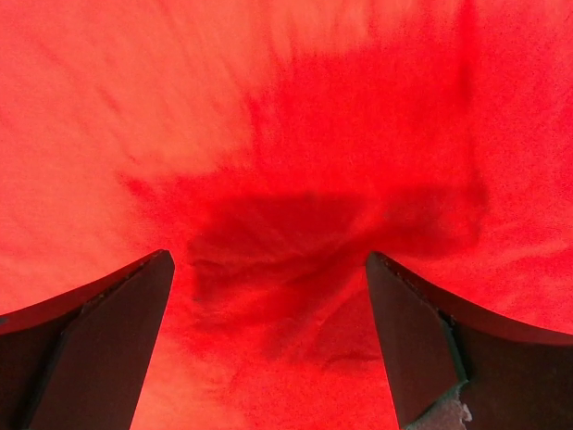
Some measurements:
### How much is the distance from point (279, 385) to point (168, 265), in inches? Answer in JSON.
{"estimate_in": 3.8}

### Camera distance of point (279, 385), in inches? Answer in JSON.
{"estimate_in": 7.5}

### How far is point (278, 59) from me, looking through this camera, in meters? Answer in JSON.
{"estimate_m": 0.139}

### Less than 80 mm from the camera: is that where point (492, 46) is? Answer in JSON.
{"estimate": false}

